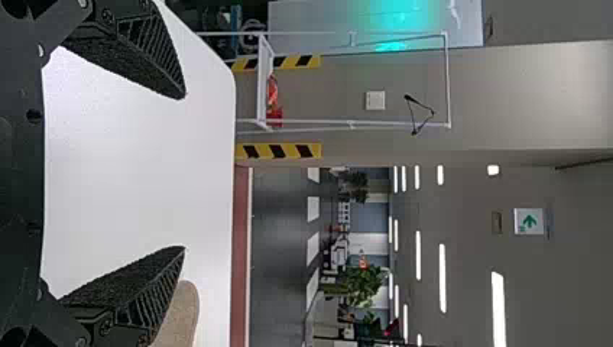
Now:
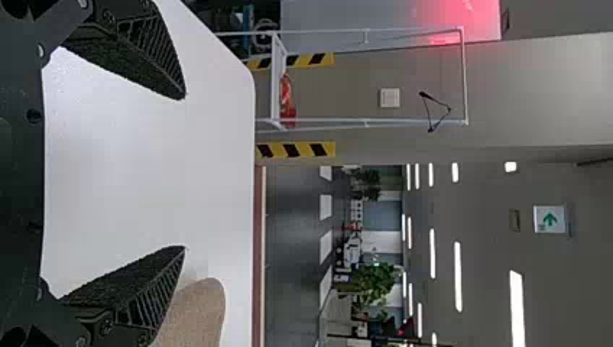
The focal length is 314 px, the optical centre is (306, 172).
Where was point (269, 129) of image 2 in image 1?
[255, 130]
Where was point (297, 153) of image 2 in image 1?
[283, 155]
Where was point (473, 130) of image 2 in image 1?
[456, 134]
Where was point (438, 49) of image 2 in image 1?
[423, 54]
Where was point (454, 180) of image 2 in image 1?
[439, 182]
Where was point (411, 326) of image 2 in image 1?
[397, 327]
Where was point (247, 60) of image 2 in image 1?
[234, 60]
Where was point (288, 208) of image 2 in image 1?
[275, 210]
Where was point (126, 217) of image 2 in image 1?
[94, 216]
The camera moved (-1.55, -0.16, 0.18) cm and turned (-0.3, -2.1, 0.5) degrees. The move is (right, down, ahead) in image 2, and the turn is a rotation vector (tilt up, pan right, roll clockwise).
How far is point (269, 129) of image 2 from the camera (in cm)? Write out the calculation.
Same point in image 1: (255, 130)
Lens distortion: small
Corrected for the turn = (255, 130) rotated by (0.3, 2.1, -0.5) degrees = (266, 129)
Disparity in x = 266 - 269 = -3 px, too small to triangulate
Depth ≈ 215.6 cm
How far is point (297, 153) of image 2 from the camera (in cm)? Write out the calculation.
Same point in image 1: (283, 155)
Lens distortion: small
Corrected for the turn = (283, 155) rotated by (0.3, 2.1, -0.5) degrees = (294, 154)
Disparity in x = 294 - 297 = -3 px, too small to triangulate
Depth ≈ 217.6 cm
